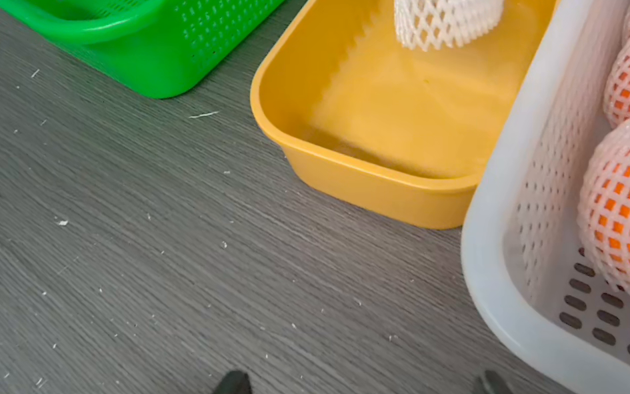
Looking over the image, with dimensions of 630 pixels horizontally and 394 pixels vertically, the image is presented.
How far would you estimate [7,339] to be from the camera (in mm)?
297

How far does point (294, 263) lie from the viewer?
0.910ft

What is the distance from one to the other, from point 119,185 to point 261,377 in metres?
0.173

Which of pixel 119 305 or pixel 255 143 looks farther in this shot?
pixel 255 143

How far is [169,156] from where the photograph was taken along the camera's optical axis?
13.60 inches

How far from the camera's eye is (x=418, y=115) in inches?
12.15

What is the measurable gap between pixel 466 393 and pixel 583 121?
15.0 cm

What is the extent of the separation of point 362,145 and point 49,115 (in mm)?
271

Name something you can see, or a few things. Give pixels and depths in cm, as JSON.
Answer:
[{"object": "yellow tub", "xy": [377, 195], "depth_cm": 24.2}]

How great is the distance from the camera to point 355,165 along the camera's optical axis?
224 mm

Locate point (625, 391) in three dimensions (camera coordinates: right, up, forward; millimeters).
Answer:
(84, -48, 118)

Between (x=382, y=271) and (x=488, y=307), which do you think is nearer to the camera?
(x=488, y=307)

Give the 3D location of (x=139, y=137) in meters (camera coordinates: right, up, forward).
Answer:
(-0.133, 0.045, 0.363)

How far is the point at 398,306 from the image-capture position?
250 mm

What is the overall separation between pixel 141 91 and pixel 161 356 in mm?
194

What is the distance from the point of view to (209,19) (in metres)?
0.331

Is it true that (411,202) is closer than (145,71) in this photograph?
Yes

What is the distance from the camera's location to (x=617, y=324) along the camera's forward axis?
215mm
